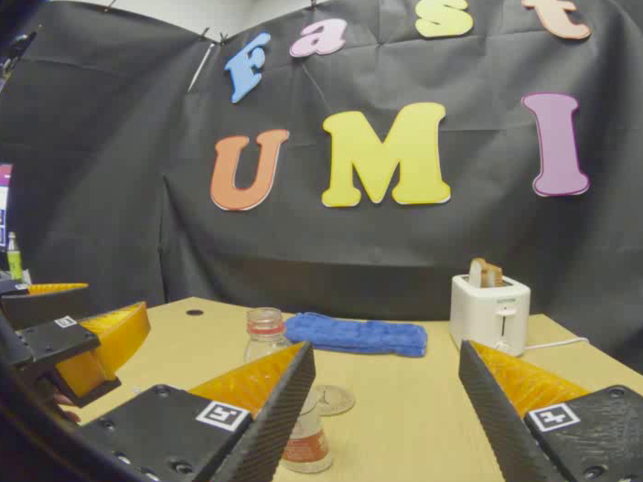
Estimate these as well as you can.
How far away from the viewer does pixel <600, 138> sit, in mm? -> Around 446 millimeters
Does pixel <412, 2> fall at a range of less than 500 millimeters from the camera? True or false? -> False
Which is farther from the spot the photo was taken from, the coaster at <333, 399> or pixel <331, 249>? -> Pixel <331, 249>
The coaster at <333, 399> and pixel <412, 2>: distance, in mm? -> Around 1393 millimeters
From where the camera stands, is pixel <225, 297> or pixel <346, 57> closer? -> Pixel <346, 57>
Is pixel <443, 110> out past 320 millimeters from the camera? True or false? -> True
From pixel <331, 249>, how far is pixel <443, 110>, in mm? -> Around 541 millimeters
